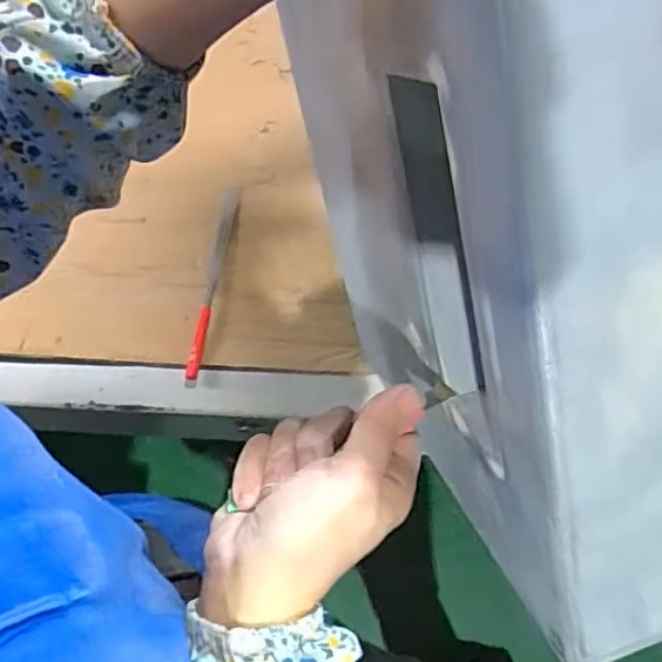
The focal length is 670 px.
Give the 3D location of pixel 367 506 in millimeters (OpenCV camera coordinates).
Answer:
(14, 66, 253)

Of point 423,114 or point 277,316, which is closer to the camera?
point 423,114

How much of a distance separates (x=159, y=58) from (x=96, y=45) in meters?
0.02

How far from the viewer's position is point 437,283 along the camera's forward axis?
289 millimetres

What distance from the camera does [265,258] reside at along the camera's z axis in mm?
551

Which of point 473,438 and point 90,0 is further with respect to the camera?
point 473,438

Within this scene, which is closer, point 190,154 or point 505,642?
point 190,154

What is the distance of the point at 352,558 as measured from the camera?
0.850ft

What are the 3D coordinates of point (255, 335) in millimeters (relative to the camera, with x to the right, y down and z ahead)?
(-60, 3, 529)

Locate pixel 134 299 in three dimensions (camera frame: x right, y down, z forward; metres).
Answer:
(-0.159, -0.025, 0.544)

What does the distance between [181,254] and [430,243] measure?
0.32m

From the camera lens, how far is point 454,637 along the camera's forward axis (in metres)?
1.11

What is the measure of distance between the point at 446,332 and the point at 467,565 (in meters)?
0.91

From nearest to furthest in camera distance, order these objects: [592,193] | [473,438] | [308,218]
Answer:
[592,193], [473,438], [308,218]

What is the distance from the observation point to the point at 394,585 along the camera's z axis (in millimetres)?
1170

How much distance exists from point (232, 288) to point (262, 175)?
0.11 meters

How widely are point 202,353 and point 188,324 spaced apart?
0.110 ft

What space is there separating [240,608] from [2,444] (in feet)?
0.33

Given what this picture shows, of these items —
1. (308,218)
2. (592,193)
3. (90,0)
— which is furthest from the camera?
(308,218)

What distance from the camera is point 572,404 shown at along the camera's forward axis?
208 mm

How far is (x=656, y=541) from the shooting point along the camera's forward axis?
247mm

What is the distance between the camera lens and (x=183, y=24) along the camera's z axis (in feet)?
0.69

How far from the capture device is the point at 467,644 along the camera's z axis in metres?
1.10
